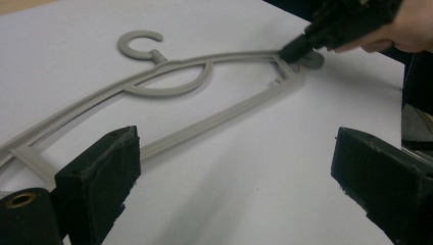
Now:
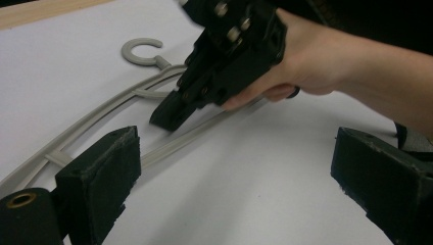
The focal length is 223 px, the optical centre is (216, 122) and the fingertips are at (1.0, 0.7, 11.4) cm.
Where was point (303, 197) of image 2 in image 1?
[303, 193]
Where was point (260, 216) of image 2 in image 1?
[260, 212]
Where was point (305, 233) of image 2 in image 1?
[306, 230]
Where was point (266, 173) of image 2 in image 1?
[265, 167]
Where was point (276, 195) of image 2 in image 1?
[276, 190]
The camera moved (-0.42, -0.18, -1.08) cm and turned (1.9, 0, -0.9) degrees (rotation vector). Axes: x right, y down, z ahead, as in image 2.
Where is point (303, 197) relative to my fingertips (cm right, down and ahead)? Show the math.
In image 1: (303, 193)
Lens distortion: small
With the camera's turn undone = (303, 193) rotated by (-1.9, 0, 0.9) degrees = (303, 203)
Disparity in y = 203 - 197 = 6 px, too small to triangulate
Depth by eye ≈ 22.0 cm
Right of the camera ≈ 8.7 cm
Down from the camera ≈ 7.5 cm
Offset = (right, down, depth) - fingertips = (8.7, 7.5, 22.0) - (1.0, 0.7, 11.4) = (7.7, 6.8, 10.6) cm
Would the fingertips close on that exact spot? no
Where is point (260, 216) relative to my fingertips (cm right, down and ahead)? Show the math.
In image 1: (260, 212)
Lens distortion: small
With the camera's turn undone = (260, 212) rotated by (-1.9, 0, 0.9) degrees = (259, 221)
Disparity in y = 221 - 216 = 5 px, too small to triangulate
Depth by eye ≈ 19.8 cm
Right of the camera = (x - centre x) × depth / focal length = (260 - 216) × 19.8 / 223 = 3.9 cm
Down from the camera = (y - centre y) × depth / focal length = (216 - 122) × 19.8 / 223 = 8.3 cm
Offset = (right, down, depth) - fingertips = (3.9, 8.3, 19.8) - (1.0, 0.7, 11.4) = (2.9, 7.6, 8.4) cm
Would the fingertips close on that exact spot? no
